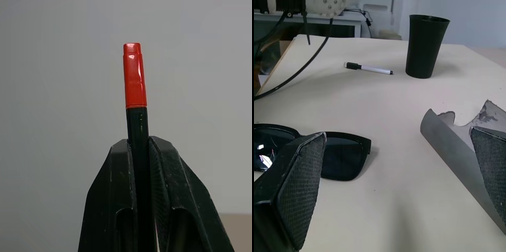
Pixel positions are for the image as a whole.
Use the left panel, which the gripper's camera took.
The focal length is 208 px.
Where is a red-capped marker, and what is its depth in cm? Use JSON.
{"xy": [135, 79], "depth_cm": 10.4}
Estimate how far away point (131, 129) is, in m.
0.097
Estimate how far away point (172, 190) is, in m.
0.062
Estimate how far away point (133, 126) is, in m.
0.097
